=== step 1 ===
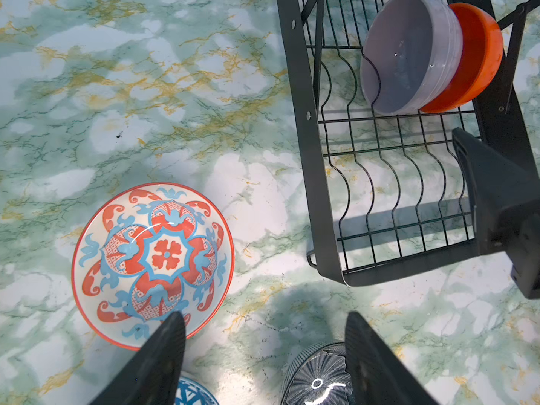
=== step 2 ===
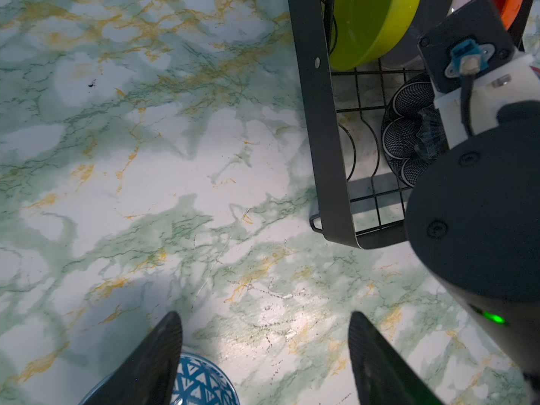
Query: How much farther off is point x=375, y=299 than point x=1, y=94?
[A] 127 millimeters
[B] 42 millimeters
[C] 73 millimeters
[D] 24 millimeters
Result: A
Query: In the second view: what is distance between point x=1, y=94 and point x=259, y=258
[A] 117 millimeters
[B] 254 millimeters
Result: B
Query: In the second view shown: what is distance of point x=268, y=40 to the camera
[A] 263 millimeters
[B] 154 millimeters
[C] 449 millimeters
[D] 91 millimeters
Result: A
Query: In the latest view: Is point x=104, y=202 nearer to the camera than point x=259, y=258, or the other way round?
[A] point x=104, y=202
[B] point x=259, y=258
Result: A
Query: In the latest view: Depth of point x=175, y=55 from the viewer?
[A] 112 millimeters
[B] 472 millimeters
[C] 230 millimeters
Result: C
